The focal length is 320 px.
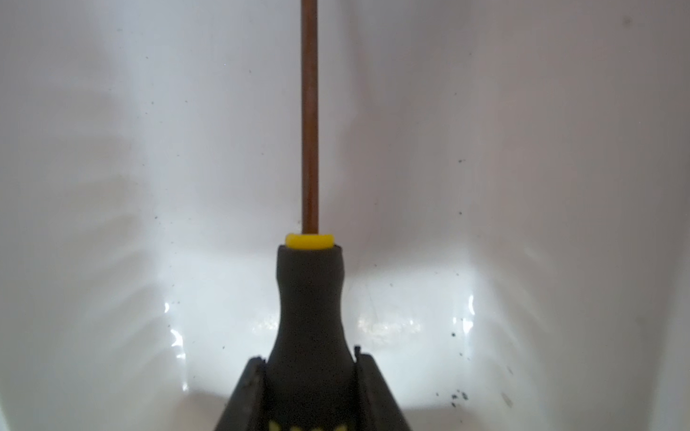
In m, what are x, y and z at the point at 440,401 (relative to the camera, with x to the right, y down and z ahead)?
(0.038, 0.070, 0.138)

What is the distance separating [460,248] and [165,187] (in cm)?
11.6

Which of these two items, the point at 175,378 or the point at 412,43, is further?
the point at 175,378

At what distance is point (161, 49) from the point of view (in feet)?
0.36

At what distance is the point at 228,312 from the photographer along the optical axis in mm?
132

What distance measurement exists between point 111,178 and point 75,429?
84mm

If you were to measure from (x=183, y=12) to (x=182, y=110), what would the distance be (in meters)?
0.03

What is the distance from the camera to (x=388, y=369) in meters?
0.14

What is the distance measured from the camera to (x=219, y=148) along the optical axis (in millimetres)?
116

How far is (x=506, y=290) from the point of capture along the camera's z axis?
125 mm

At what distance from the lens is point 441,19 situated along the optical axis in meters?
0.11

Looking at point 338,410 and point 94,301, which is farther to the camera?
point 94,301

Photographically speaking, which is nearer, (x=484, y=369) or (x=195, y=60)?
(x=195, y=60)

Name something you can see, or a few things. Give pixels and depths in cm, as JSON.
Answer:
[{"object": "screwdriver", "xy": [308, 299], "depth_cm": 8.2}]

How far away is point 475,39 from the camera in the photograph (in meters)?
0.11

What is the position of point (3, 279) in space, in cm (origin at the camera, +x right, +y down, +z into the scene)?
(-10.0, 1.8, 8.0)

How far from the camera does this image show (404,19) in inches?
4.18

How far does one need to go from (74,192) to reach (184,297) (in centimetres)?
5.8
